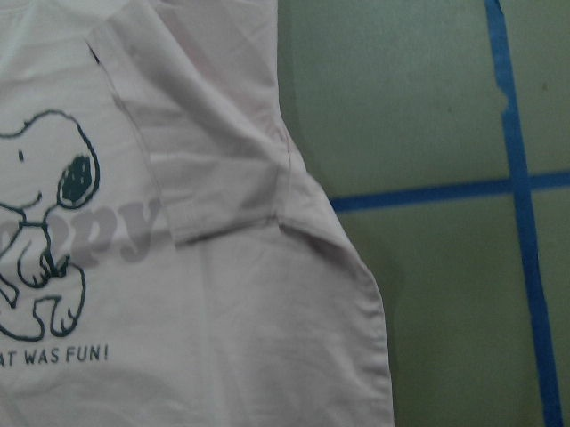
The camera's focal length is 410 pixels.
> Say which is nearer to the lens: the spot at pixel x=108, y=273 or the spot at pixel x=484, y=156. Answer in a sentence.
The spot at pixel x=484, y=156 is closer to the camera.
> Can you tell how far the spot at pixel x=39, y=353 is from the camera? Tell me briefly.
29.4cm or so.
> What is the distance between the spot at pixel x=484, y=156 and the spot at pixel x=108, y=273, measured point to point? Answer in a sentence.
They're about 25.9cm apart.
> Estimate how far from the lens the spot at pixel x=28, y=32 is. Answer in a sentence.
Its depth is about 31.5cm.
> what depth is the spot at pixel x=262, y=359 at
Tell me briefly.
Approximately 26.5cm.
